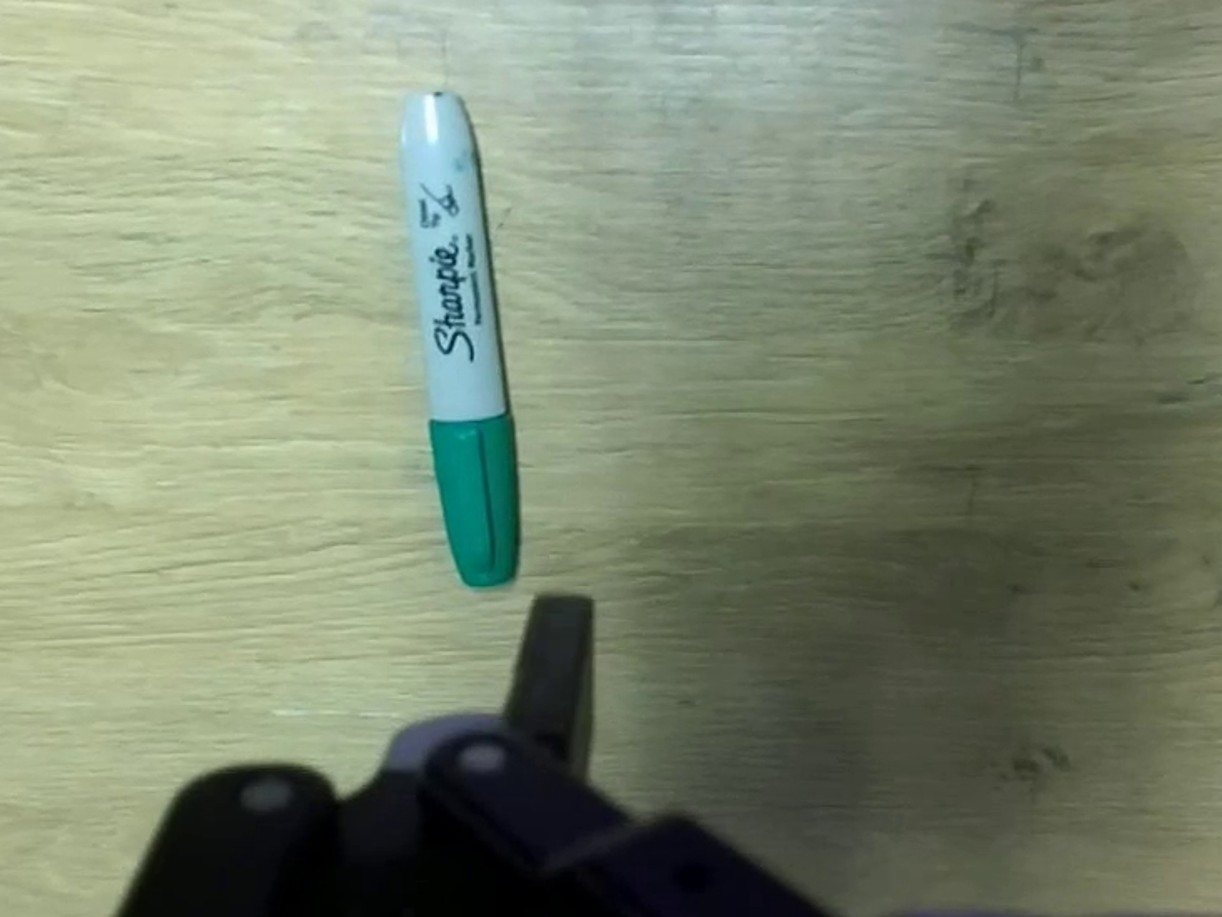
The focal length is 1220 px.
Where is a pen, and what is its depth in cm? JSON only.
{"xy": [444, 204], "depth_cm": 32.5}
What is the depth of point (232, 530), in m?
0.37
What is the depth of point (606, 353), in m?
0.35
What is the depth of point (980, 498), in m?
0.36
